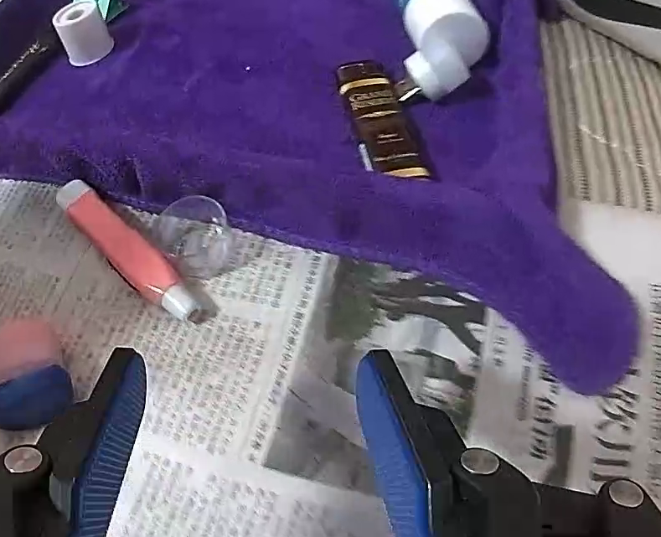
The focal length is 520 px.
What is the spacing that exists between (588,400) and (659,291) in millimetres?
53

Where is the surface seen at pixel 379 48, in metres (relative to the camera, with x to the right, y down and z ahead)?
(0.028, -0.112, 0.248)

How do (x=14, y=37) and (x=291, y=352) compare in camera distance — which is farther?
(x=14, y=37)

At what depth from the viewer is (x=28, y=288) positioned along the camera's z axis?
0.189m

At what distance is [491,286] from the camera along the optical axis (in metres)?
0.168

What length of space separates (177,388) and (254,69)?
163 mm

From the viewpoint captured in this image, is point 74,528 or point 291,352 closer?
point 74,528

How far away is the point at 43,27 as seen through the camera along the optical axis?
289mm

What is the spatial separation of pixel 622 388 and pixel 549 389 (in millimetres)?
28

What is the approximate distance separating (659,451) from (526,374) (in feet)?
0.190

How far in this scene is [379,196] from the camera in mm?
159

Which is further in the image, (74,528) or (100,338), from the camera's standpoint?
(100,338)

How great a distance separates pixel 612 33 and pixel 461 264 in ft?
0.644

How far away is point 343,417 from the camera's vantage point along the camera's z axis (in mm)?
160

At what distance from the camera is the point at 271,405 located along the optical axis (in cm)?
16.3

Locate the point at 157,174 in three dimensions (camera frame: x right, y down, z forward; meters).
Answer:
(-0.064, -0.035, 0.182)

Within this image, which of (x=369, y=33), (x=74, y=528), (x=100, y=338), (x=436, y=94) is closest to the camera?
(x=74, y=528)

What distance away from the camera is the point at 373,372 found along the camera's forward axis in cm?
11.4

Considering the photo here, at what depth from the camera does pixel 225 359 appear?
0.172m

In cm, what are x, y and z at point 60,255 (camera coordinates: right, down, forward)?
(-11.3, -0.4, 19.7)

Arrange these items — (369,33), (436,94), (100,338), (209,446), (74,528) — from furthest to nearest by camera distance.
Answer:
(369,33), (436,94), (100,338), (209,446), (74,528)

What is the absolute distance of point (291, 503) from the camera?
0.145m

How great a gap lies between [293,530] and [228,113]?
0.178m
